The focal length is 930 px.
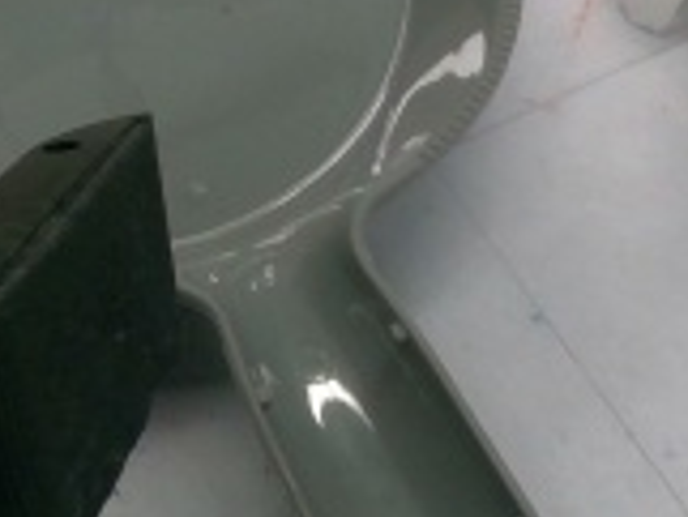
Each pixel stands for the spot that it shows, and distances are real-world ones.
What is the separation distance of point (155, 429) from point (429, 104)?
0.08 meters

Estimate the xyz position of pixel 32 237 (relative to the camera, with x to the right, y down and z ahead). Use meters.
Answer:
(-0.026, -0.002, 0.084)

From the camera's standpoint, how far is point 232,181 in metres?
0.19

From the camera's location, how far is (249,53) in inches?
8.00

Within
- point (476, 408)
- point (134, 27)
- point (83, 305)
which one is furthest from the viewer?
point (134, 27)

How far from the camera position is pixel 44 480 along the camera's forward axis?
8.0cm

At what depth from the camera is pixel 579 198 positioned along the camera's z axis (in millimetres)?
191

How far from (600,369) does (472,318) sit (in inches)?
1.04

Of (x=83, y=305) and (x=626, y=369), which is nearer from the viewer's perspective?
(x=83, y=305)

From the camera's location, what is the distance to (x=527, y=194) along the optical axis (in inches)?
7.52

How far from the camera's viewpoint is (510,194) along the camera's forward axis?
7.51 inches

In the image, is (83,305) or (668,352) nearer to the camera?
(83,305)

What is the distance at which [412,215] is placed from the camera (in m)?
0.19

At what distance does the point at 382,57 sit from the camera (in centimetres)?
20.4

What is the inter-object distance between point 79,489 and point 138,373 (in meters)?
0.02

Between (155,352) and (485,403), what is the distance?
3.18 inches

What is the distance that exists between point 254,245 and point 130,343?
7.5 centimetres

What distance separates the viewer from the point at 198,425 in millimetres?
165

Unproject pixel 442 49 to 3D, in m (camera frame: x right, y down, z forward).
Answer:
(0.022, -0.045, 0.198)

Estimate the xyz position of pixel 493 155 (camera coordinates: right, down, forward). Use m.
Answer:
(0.032, -0.022, 0.195)

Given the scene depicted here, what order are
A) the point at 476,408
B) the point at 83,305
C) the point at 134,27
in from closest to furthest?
the point at 83,305
the point at 476,408
the point at 134,27
